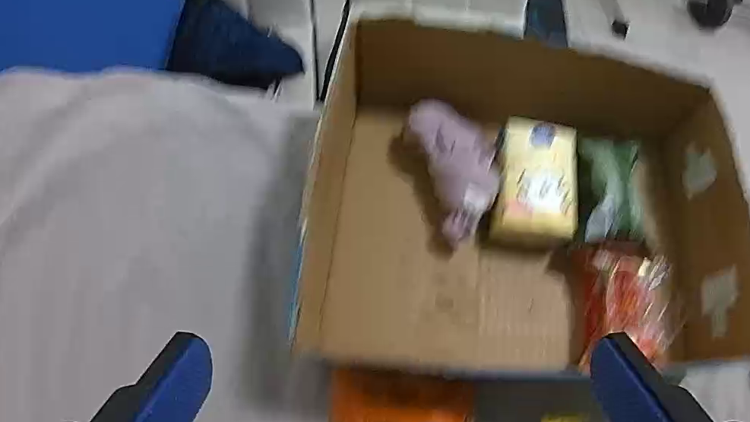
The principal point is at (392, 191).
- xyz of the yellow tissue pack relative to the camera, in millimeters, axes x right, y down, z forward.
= (111, -9, 363)
